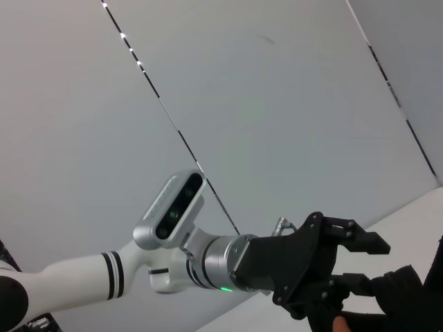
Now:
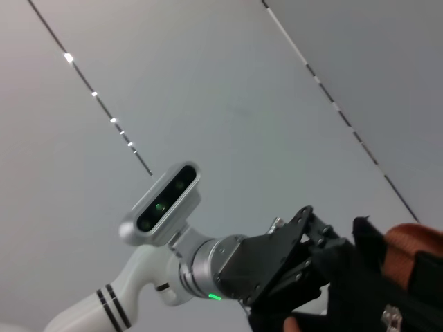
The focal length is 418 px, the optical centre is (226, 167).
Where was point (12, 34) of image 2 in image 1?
out of view
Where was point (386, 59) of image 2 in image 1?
out of view
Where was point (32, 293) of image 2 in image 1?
[33, 207]
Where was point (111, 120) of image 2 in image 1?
[120, 34]
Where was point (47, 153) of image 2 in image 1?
[51, 65]
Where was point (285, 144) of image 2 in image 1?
[306, 80]
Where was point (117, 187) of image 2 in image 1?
[124, 108]
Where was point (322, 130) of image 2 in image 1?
[348, 67]
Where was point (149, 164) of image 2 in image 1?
[159, 88]
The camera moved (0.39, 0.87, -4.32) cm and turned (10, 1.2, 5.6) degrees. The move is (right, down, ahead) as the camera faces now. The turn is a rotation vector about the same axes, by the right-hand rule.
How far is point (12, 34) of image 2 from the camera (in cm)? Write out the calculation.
In image 1: out of view, so can't triangulate
Estimated depth ≈ 85.0 cm
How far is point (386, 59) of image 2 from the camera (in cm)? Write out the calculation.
In image 1: out of view, so can't triangulate
Estimated depth ≈ 67.8 cm
